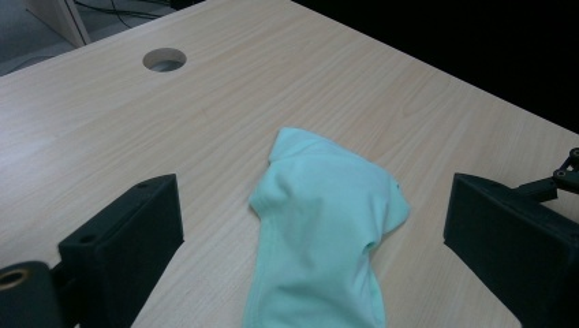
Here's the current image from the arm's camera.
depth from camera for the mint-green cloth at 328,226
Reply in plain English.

The depth of the mint-green cloth at 328,226 is 17.4 centimetres.

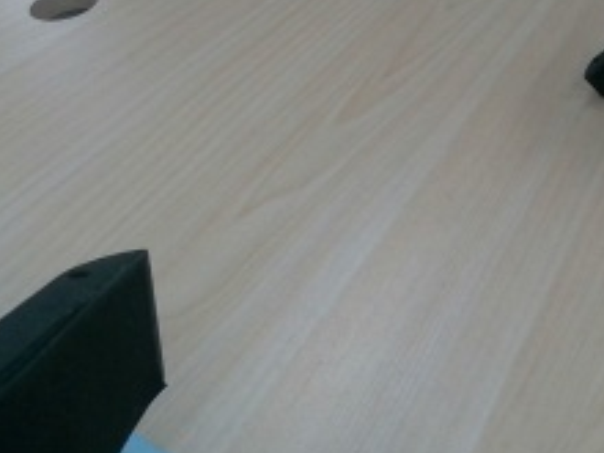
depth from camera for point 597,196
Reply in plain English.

The depth of point 597,196 is 28.7 centimetres.

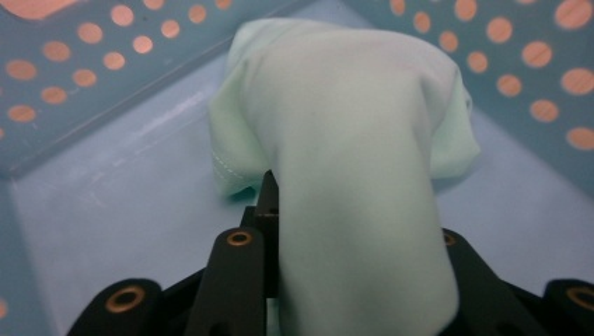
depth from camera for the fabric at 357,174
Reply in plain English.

The depth of the fabric at 357,174 is 6.4 centimetres.

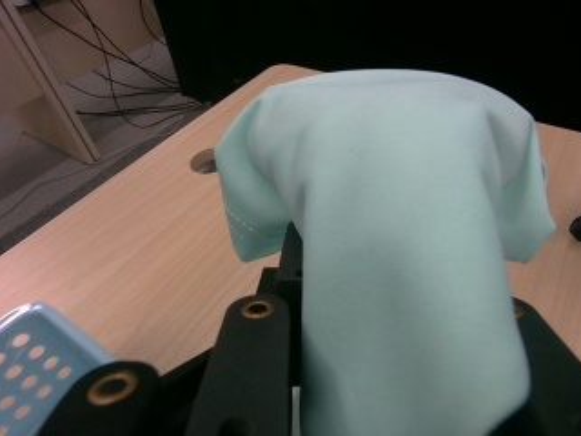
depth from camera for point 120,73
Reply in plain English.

The depth of point 120,73 is 232.9 centimetres.

